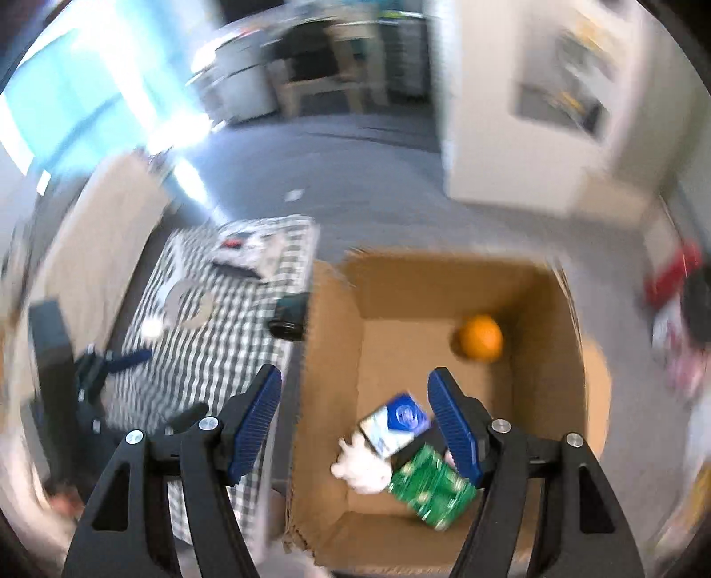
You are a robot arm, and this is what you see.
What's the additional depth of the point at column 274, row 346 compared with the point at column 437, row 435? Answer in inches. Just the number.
2.6
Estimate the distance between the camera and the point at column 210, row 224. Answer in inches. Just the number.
50.7
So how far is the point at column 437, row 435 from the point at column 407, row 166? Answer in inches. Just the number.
48.4
